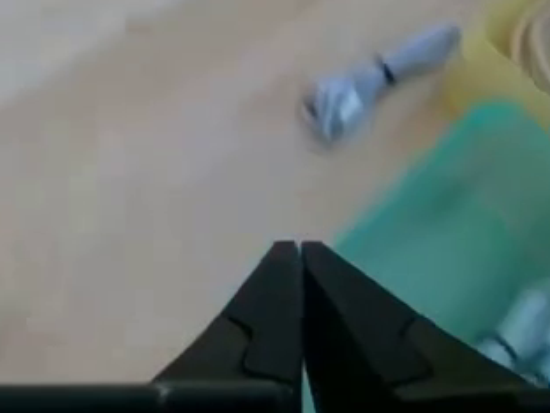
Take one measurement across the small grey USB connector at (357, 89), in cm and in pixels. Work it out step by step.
Real span ≈ 10.2 cm
Endpoints: (309, 127), (439, 26)
Span in pixels = √((439 − 309)² + (127 − 26)²) = 165 px
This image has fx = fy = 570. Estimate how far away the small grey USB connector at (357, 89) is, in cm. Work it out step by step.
Distance = focal length × real span ÷ span in pixels = 570 × 10.2 ÷ 165 = 35.2 cm
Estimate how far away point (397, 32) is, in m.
0.359
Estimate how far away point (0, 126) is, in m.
0.314
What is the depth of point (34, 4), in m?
0.341
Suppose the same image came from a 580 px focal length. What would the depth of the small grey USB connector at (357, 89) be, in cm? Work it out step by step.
Distance = focal length × real span ÷ span in pixels = 580 × 10.2 ÷ 165 = 35.9 cm
